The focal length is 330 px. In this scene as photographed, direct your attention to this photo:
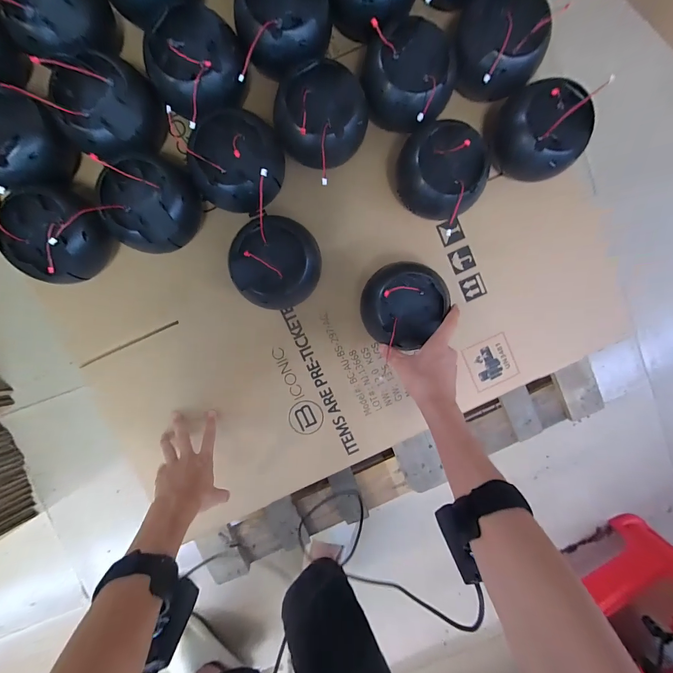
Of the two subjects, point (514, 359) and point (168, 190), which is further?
point (514, 359)

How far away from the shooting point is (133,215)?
44.4 centimetres

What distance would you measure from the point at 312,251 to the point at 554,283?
40.7 centimetres

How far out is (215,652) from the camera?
76.7 cm

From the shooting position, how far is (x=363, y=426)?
0.565m

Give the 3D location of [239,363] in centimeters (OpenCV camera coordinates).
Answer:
(-16.6, 4.6, 56.3)

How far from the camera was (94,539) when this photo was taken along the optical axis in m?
0.777

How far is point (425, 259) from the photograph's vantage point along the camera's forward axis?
0.547 m

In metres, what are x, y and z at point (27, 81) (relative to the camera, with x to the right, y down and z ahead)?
(-0.455, -0.375, 0.482)

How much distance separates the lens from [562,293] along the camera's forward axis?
1.743 feet

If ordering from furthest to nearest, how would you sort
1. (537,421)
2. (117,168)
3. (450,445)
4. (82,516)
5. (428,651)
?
(428,651), (82,516), (537,421), (117,168), (450,445)

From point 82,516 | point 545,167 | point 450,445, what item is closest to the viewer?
point 450,445

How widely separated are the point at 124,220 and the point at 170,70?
0.207 metres

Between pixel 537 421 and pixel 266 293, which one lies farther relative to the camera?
pixel 537 421

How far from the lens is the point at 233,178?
45.4 centimetres

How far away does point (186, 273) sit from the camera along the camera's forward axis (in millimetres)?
522

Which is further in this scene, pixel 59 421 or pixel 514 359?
pixel 59 421

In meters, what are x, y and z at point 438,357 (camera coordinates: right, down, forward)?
(0.130, 0.027, 0.418)

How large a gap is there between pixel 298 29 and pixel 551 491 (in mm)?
1065

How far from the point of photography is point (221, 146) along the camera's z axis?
0.434 m

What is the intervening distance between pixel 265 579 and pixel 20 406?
0.751 meters

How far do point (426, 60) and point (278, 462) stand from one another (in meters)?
0.646

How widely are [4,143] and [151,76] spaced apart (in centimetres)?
21.4
